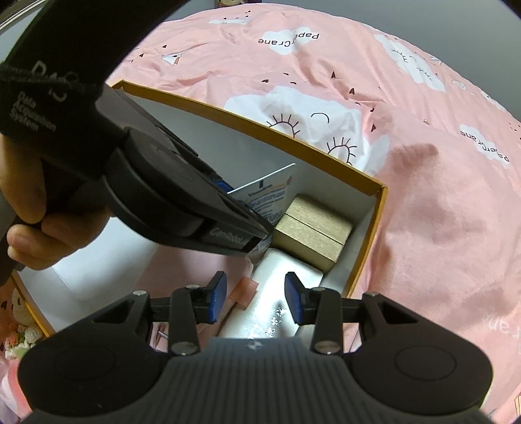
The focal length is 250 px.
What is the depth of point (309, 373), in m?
0.046
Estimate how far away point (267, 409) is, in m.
0.036
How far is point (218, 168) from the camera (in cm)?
25.6
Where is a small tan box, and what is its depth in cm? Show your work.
Location: (312, 233)
Edge pixels: (282, 217), (342, 247)
Apparent size = sqrt((342 - 282)^2 + (247 - 217)^2) = 67 px
Actual size ≈ 5.7 cm
Depth = focal length * actual size / apparent size = 250 * 5.7 / 67 = 21.3 cm
